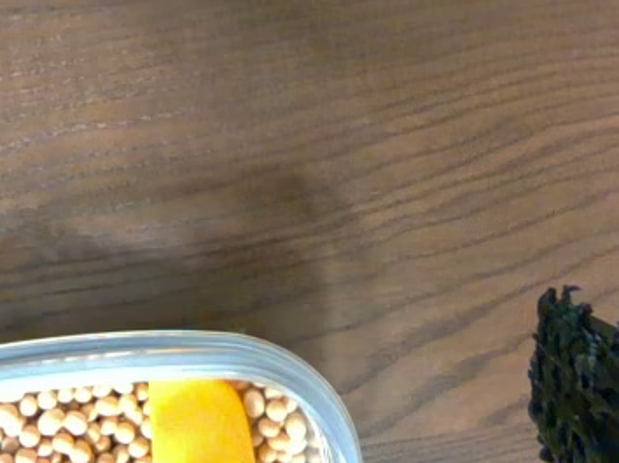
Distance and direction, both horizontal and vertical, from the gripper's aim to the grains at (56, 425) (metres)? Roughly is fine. left: 0.05 / down: 0.07
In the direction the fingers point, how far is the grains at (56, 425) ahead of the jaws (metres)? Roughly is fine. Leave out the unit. 0.05
